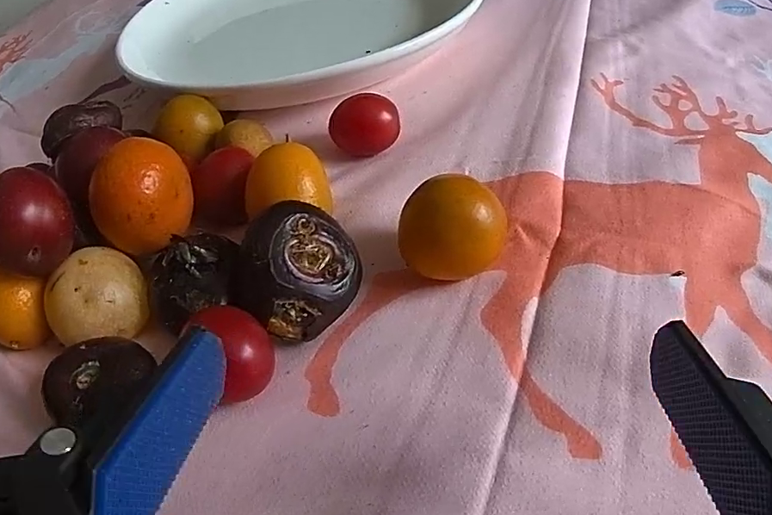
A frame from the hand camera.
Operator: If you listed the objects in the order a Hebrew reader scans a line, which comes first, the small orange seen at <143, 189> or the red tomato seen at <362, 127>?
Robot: the red tomato
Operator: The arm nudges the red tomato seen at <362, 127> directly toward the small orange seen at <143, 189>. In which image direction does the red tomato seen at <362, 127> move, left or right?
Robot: left
